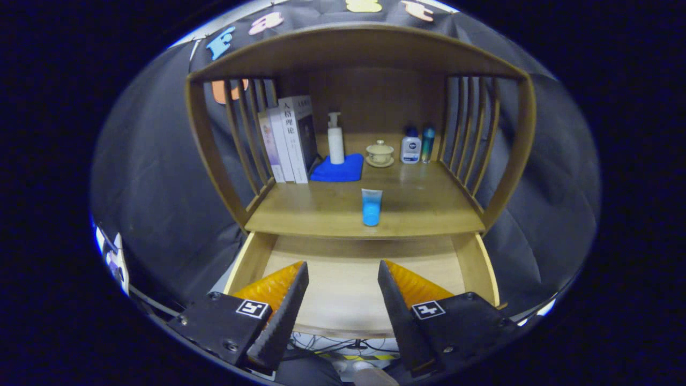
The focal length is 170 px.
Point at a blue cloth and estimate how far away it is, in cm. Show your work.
Pixel: (338, 169)
Opposite edges: (314, 170), (362, 167)
Apparent size = √((362 - 314)² + (170 - 167)²) = 48 px
Real size ≈ 14.3 cm
Distance from the camera = focal length · real size / apparent size = 170 · 14.3 / 48 = 50.6 cm
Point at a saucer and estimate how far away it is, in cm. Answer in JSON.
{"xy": [386, 164], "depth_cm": 51.4}
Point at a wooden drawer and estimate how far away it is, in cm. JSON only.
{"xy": [471, 263], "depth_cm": 27.7}
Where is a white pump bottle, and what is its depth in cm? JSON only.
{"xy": [335, 140], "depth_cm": 51.2}
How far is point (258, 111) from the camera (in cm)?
34.9
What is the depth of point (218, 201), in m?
1.058
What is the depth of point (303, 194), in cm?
43.8
